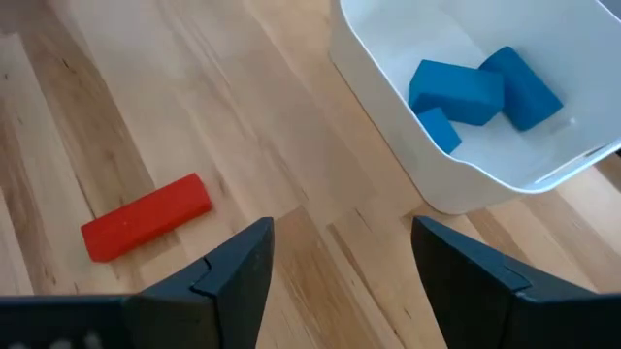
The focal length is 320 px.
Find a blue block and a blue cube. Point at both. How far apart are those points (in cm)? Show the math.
Blue block: pixel (531, 102), depth ≈ 24.2 cm
Blue cube: pixel (434, 120), depth ≈ 22.3 cm
Difference across the image ≈ 8.5 cm
Depth difference = 24.2 − 22.3 = 1.9 cm
Straight-line distance = √(difference across the image² + depth difference²) = √(8.5² + 1.9²) = 8.7 cm
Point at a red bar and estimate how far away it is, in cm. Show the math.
Position in the image: (178, 203)
Edge pixels: (137, 200), (155, 236)
Size in pixels = √((155 − 137)² + (236 − 200)²) = 40 px
Physical size ≈ 2.7 cm
Distance from the camera = focal length × physical size / size in pixels = 320 × 2.7 / 40 = 21.6 cm
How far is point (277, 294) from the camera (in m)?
0.204
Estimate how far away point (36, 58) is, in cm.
25.3
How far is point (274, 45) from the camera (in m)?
0.275
